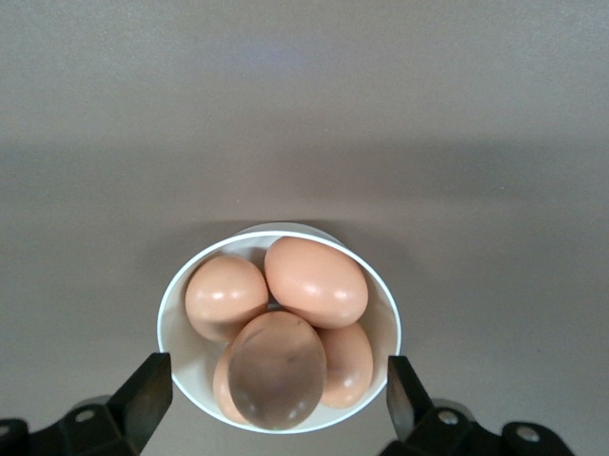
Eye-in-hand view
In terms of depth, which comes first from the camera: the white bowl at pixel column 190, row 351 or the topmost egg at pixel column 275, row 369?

the topmost egg

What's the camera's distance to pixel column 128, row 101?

18.3 centimetres

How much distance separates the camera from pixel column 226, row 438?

26.3 centimetres

